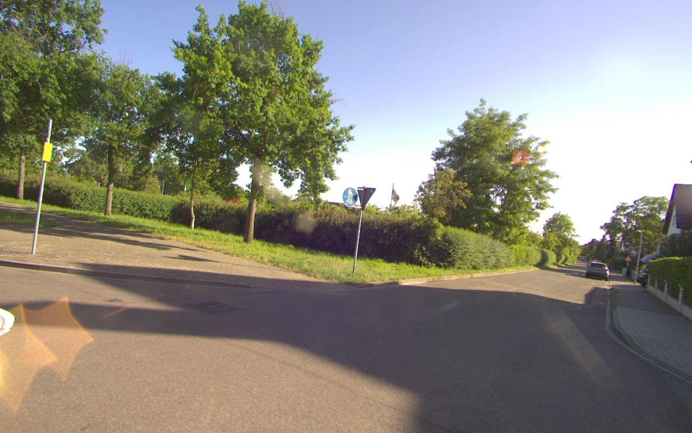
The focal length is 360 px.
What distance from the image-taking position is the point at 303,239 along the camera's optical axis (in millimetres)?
21754

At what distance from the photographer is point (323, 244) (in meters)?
20.7

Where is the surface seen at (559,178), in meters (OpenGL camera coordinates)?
(14.73, 3.19, -24.71)

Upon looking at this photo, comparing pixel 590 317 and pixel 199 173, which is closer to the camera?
pixel 590 317

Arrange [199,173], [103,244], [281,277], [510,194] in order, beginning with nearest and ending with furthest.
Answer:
[281,277] → [103,244] → [199,173] → [510,194]

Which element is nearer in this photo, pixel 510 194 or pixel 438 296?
pixel 438 296

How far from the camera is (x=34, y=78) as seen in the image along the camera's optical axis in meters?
13.2

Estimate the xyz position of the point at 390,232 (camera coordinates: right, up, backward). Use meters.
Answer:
(2.28, -0.32, -18.99)

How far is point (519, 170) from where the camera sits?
83.3 feet

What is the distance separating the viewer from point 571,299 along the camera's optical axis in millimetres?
14325

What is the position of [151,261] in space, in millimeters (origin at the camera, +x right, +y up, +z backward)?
(-5196, -893, -9409)

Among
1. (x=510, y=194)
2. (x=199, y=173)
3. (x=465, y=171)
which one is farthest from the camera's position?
(x=465, y=171)

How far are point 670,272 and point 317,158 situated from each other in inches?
657

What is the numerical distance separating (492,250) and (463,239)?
17.4ft

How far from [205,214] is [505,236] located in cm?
2249

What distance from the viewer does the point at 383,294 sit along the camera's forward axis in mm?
9730

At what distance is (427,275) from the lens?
14.9 meters

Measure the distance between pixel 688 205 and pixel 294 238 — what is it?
48.3m

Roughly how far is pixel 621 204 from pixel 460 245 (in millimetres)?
62903

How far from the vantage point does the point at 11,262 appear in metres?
7.18

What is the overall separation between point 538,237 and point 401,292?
36.8 m

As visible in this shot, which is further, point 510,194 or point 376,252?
point 510,194

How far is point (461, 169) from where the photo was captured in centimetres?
2744
